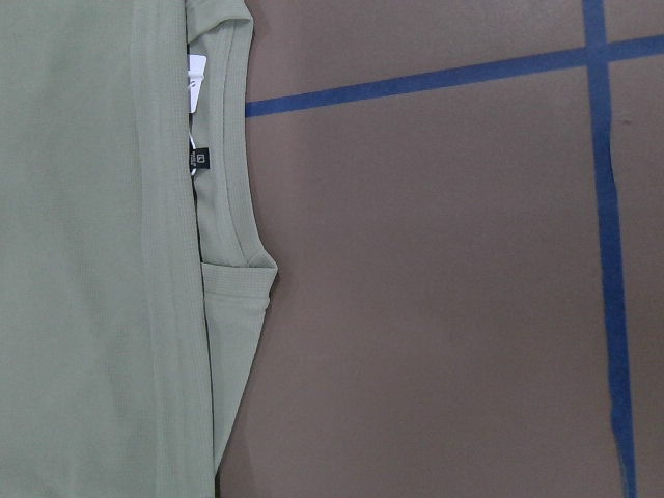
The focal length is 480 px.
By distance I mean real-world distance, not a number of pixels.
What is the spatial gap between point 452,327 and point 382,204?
0.080 m

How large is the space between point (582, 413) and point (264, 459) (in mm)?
185

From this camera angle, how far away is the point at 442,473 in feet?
0.867

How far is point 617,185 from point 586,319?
7.1 centimetres

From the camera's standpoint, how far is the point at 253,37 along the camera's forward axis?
1.021ft

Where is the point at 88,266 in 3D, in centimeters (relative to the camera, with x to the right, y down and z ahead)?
(-17.6, 1.3, 34.6)

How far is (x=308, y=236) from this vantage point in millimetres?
295

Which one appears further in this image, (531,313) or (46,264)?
(46,264)

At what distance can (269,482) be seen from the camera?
11.67 inches

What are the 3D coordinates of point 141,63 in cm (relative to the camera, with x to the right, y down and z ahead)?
(-13.5, -12.9, 33.7)

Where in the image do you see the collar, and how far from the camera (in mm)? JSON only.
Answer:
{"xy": [240, 197], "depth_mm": 310}

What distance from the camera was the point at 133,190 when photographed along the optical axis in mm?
335

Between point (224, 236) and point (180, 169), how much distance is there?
55 mm

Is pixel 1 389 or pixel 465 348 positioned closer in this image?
pixel 465 348

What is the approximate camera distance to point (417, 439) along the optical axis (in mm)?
269

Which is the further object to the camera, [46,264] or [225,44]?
[46,264]

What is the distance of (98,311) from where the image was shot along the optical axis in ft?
1.122

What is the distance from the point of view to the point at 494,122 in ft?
0.870
